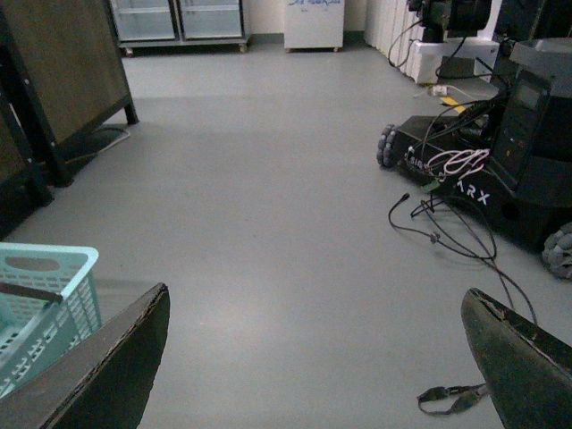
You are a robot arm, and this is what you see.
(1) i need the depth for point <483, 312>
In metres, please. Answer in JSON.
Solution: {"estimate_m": 0.089}
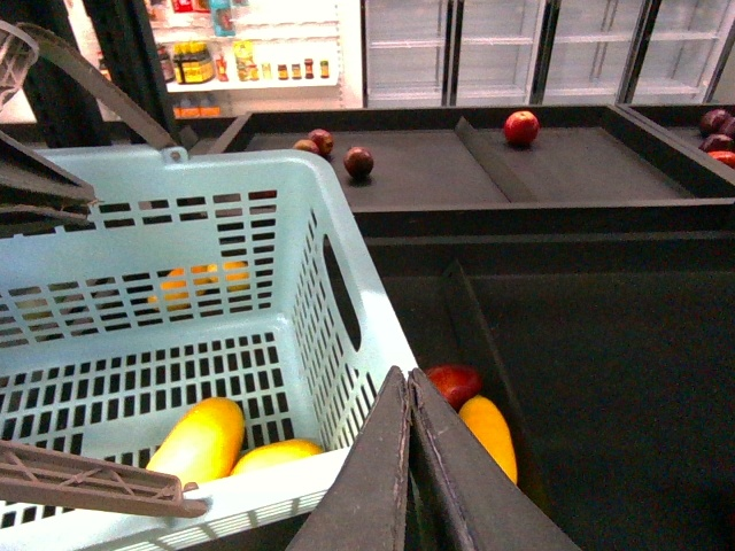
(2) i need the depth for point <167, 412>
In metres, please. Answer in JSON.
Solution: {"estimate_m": 0.428}
